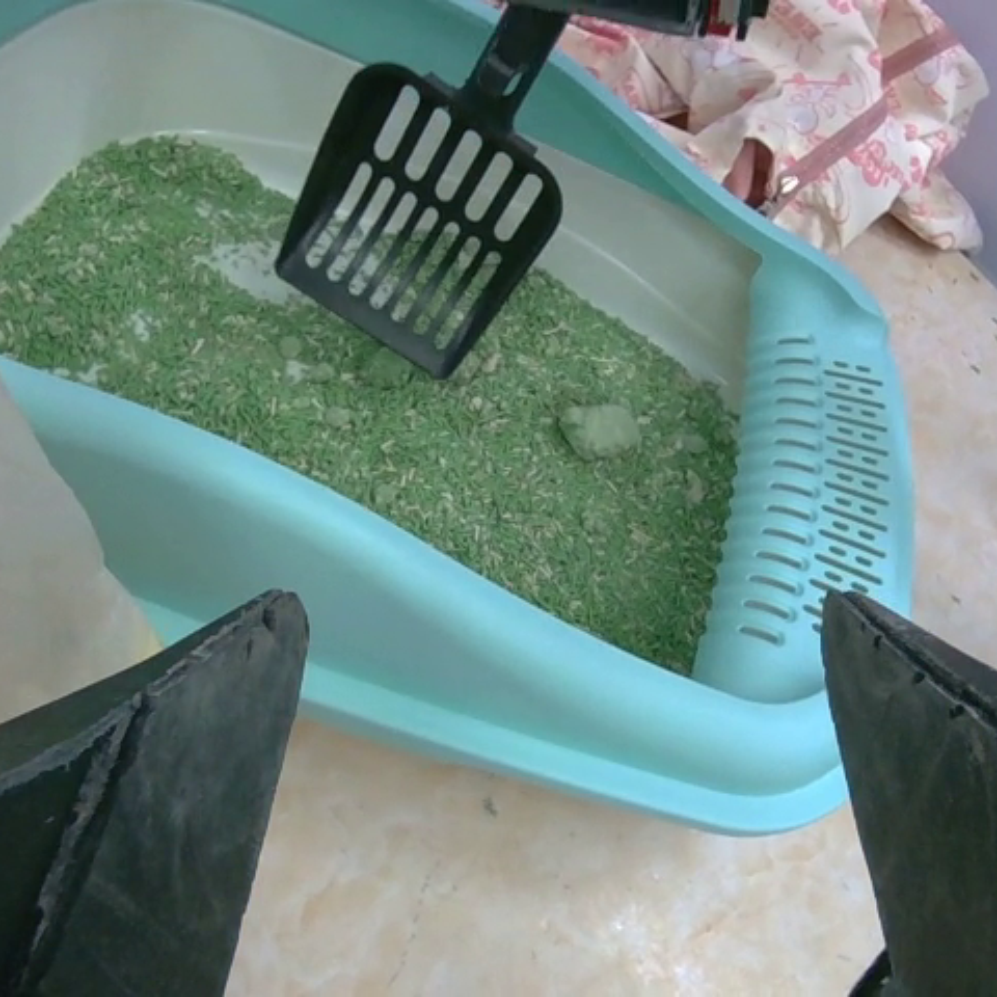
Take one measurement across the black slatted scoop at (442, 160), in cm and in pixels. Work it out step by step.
Actual size ≈ 10.1 cm
Edge pixels: (343, 97), (554, 231)
Size in pixels = sqrt((554 - 343)^2 + (231 - 97)^2) = 250 px
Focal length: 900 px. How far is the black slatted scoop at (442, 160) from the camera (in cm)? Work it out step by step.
Distance = focal length * actual size / size in pixels = 900 * 10.1 / 250 = 36.4 cm
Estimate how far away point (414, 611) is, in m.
0.274
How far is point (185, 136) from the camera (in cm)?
50.0
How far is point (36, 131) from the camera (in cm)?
43.5
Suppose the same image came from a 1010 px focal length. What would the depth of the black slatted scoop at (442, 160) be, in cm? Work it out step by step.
Distance = focal length * actual size / size in pixels = 1010 * 10.1 / 250 = 40.8 cm
